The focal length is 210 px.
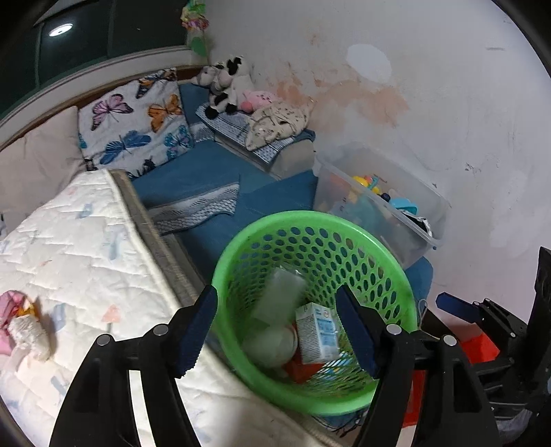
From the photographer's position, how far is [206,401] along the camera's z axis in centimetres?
13.8

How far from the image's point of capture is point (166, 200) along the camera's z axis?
743 millimetres

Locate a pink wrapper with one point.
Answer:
[9, 309]

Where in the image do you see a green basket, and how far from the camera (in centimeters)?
[396, 275], 27.5 centimeters

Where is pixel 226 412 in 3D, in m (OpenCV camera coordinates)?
(-0.042, 0.157, 0.134)

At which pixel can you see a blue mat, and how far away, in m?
(276,192), 0.830 m

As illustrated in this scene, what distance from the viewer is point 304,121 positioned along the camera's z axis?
2.749 feet

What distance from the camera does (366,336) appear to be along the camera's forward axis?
0.073 m

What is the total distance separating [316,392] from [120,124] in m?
1.112

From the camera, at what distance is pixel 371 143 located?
2.357 ft

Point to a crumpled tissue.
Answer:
[29, 335]

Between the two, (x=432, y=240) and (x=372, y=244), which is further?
(x=432, y=240)

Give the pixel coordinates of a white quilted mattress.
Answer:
[79,254]

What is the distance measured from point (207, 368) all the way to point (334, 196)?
0.556 m

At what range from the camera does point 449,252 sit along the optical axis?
2.102 ft

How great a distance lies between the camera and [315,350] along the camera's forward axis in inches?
11.97

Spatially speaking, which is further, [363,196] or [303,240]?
[363,196]

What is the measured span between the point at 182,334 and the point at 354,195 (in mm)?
554

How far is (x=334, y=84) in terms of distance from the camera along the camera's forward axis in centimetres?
68.6

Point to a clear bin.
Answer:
(430, 206)

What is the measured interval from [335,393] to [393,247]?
18.28 inches

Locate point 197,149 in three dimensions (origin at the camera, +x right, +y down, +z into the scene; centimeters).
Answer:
(-41.7, -45.9, 102.8)

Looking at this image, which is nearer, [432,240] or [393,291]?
[393,291]
